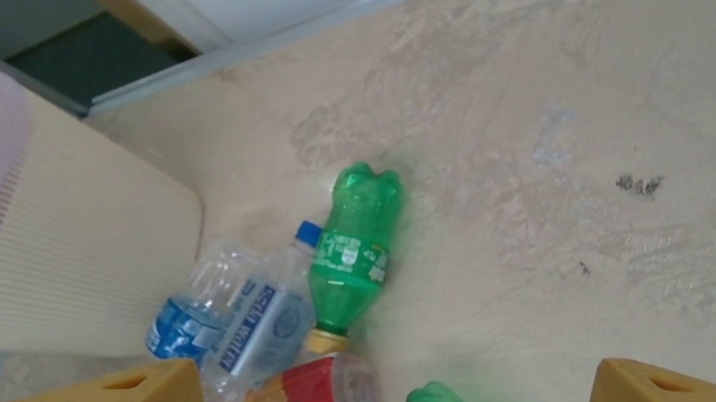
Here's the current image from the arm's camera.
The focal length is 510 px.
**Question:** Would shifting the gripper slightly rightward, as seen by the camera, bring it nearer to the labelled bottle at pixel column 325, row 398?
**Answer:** no

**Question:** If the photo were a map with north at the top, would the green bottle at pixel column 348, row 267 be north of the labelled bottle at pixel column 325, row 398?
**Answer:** yes

